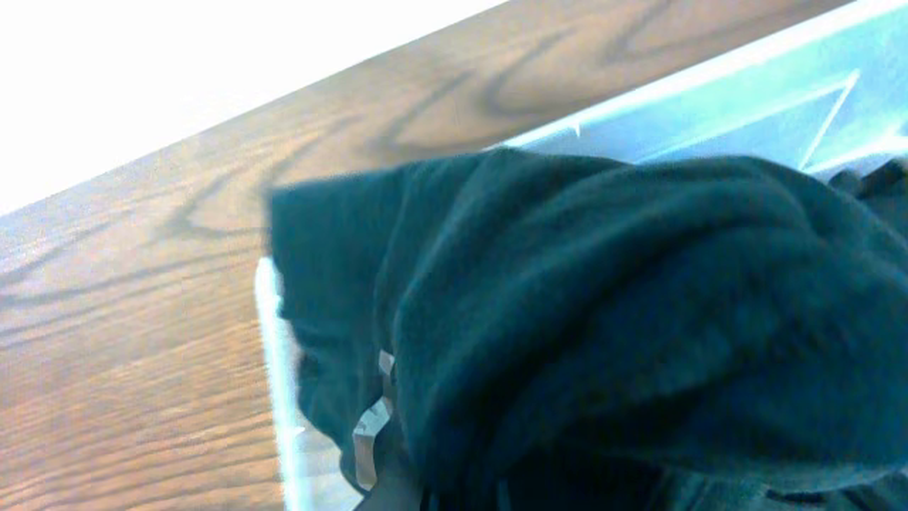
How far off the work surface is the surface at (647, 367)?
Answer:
It's 0.196 m up.
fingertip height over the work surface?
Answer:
The tips are 0.204 m up.
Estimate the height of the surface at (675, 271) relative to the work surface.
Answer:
Its height is 0.197 m.
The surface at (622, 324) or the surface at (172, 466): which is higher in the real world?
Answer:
The surface at (622, 324) is higher.
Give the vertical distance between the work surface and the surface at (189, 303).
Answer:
Its height is 0.000 m.
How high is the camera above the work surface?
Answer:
It's 0.302 m up.
